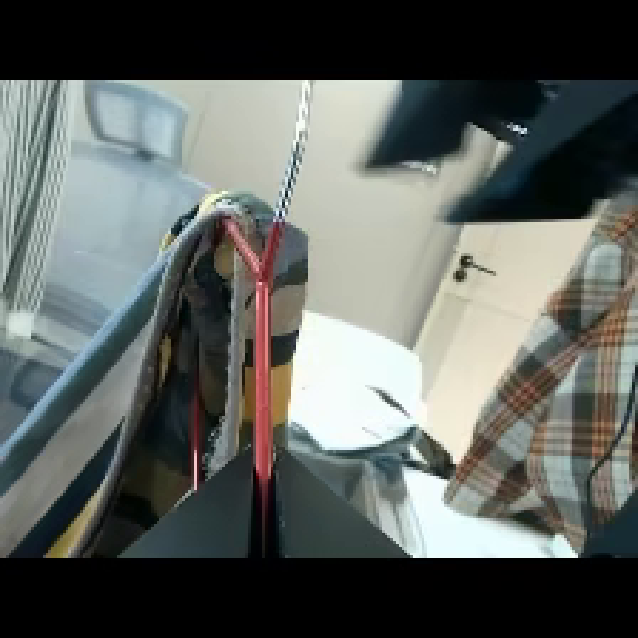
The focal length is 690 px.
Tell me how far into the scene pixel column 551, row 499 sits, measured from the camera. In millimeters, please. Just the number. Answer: 940
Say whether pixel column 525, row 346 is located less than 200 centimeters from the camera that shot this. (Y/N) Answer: Y
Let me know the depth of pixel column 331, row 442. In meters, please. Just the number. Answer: 1.135
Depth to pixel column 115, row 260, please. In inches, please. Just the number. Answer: 73.3
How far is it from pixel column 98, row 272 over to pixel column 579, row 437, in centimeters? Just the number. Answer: 134.8
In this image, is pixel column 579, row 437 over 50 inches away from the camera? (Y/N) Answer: N
